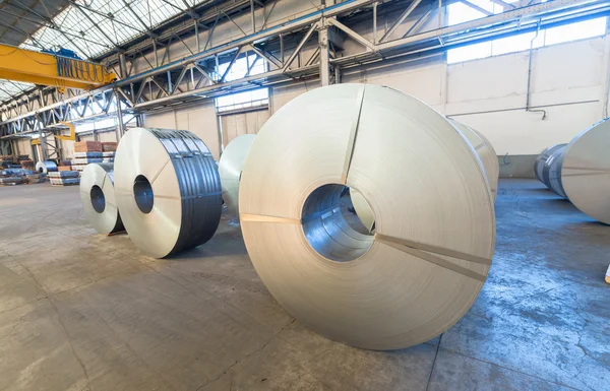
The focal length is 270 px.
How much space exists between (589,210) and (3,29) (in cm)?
2139

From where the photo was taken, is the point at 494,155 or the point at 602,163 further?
the point at 494,155

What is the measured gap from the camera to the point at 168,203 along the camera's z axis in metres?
3.10

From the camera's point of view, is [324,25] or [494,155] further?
[324,25]

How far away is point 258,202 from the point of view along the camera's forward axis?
171 centimetres

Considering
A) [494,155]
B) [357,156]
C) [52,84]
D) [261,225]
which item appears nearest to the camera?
[357,156]

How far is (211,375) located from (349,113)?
1585mm

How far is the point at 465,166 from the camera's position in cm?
115

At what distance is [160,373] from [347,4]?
8.00 metres

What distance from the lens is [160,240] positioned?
3.26 m

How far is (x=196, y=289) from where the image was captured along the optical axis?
2.51 m

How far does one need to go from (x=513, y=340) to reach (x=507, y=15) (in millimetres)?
6844

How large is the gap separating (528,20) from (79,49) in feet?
60.9

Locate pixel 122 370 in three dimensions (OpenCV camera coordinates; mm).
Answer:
(-1050, 1006, 1575)

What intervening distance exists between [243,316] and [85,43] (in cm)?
1769

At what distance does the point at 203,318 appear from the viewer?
6.75 ft

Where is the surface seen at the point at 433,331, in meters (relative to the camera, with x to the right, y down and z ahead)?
(0.63, 0.67, 1.34)

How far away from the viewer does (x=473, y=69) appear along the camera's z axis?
818 centimetres

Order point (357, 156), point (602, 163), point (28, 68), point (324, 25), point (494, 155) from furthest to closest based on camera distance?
point (28, 68), point (324, 25), point (494, 155), point (602, 163), point (357, 156)

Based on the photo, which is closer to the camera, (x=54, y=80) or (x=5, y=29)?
(x=54, y=80)

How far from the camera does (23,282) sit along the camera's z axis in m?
2.82

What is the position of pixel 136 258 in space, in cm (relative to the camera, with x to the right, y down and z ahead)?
(-210, 79, 341)

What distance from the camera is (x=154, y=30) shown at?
1231 cm
